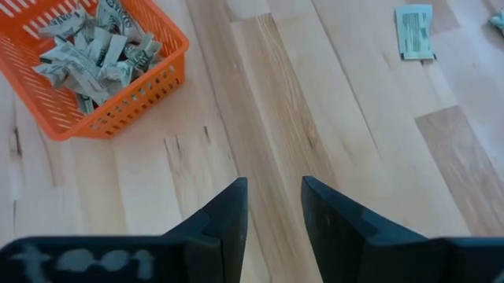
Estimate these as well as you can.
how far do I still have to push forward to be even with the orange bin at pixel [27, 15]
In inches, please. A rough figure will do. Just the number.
6
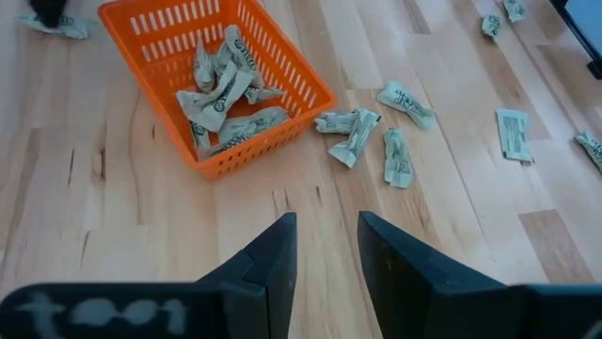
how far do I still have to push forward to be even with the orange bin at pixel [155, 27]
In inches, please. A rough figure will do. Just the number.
7
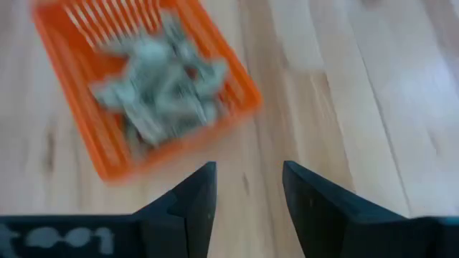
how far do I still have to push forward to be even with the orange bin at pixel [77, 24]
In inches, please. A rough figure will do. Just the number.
4
